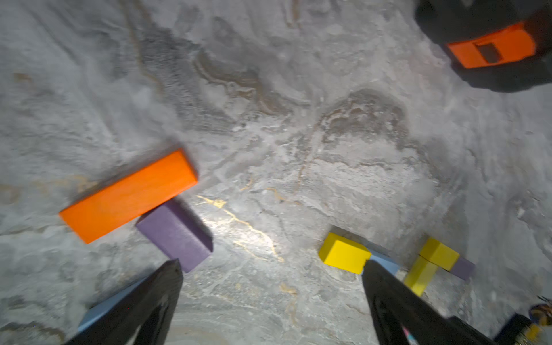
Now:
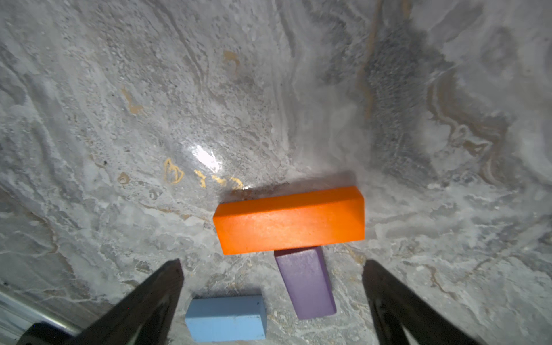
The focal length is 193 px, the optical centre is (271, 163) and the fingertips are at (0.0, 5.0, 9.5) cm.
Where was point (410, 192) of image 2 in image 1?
[224, 138]
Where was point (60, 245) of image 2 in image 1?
out of view
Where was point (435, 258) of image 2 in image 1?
[269, 180]
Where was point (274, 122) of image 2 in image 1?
[88, 118]
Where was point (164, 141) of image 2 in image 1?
out of view
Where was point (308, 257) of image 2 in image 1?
[164, 214]
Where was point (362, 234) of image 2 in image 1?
[196, 178]
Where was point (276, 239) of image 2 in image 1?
[127, 210]
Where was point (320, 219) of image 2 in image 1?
[153, 179]
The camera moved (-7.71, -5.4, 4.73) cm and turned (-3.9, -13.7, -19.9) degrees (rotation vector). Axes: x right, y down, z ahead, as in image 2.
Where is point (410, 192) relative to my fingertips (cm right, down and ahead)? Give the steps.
Same point in image 1: (224, 138)
Lens distortion: small
Without the rotation = (224, 138) rotated by (3.9, 13.7, 19.9) degrees = (283, 119)
Shift in x = 283 - 410 = -127 px
Pixels from centre = 283 - 271 = 12 px
Depth = (focal length * move right - pixels from centre * move ahead) / shift = (193 * (-7.71) - 12 * 4.73) / (-127) = (-1488.03 - 56.76) / (-127) = -1544.79 / (-127) = 12.2 cm
Right of the camera = (x - centre x) * depth / focal length = (410 - 271) * 12.2 / 193 = 8.8 cm
Down from the camera = (y - centre y) * depth / focal length = (192 - 163) * 12.2 / 193 = 1.8 cm
Offset = (right, down, depth) - fingertips = (8.8, 1.8, 12.2) - (0.0, 5.0, 9.5) = (8.8, -3.2, 2.7) cm
Between the fingers? no
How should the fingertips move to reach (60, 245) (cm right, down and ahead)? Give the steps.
Same point in image 1: out of view, so can't triangulate
Estimated depth ~ 15.4 cm
Right of the camera ~ -16.9 cm
Down from the camera ~ 6.2 cm
Offset = (right, down, depth) - fingertips = (-16.9, 6.2, 15.4) - (0.0, 5.0, 9.5) = (-16.9, 1.2, 5.9) cm
Between the fingers? no
